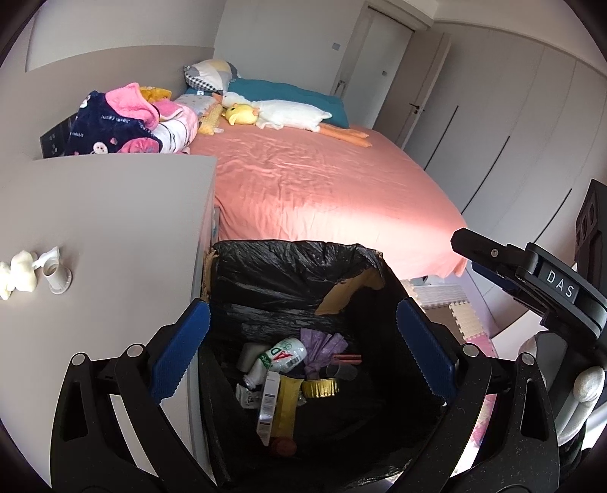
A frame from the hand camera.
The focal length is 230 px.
Question: In this picture, how far from the camera is point (136,253), in mm? Roughly is fine.
Answer: 197 mm

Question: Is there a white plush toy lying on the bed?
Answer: Yes, there is.

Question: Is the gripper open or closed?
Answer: The gripper is open, with its two jaws spread wide apart.

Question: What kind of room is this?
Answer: A bedroom

Question: How far does the camera sit from the black-bagged bin at (288,273), in mm? Roughly is fine.
Answer: 426 mm

Question: Tell me the distance between the camera and point (455,116). (in mm) Roughly is fine.
Answer: 1842 mm

Question: Can you estimate how far point (307,358) is from point (453,299), in mm? Roughly is fine.
Answer: 1479 mm

